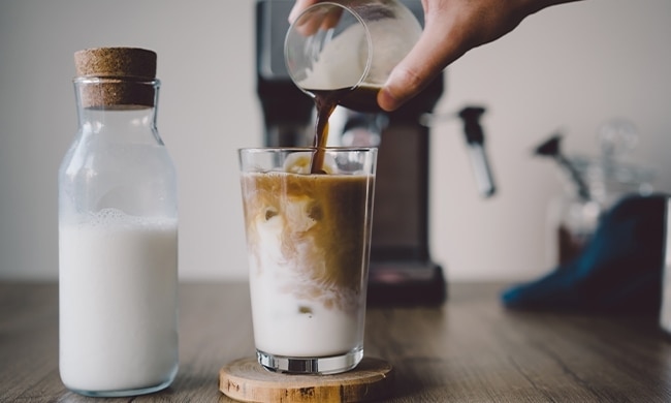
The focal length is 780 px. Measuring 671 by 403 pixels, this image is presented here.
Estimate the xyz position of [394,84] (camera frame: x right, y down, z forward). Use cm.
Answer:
(6, -11, 74)

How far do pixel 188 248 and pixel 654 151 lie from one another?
1.28m

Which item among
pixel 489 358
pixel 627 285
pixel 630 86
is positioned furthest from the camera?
pixel 630 86

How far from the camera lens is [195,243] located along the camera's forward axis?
2.11m

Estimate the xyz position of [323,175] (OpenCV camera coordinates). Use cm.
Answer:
(-1, -2, 70)

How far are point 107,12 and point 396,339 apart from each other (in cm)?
145

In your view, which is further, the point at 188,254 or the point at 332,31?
the point at 188,254

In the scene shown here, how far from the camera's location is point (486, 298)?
1454mm

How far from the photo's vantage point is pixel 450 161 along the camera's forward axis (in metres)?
2.10

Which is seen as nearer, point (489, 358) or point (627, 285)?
point (489, 358)

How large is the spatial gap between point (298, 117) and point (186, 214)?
76 cm

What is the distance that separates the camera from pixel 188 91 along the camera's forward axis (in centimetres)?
209

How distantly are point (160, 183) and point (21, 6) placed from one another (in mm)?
1631

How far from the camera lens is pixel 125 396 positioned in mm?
721

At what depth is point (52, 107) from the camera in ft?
6.95

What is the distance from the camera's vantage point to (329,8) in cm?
79

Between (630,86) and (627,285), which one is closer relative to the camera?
(627,285)

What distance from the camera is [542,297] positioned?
1321 mm

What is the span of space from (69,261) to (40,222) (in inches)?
59.8

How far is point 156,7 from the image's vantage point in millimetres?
2100

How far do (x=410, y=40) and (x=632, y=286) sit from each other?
718 mm

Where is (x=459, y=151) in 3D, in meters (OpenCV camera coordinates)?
(0.34, -0.14, 2.10)

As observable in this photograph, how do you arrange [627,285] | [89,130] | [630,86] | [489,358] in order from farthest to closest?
[630,86] > [627,285] > [489,358] > [89,130]
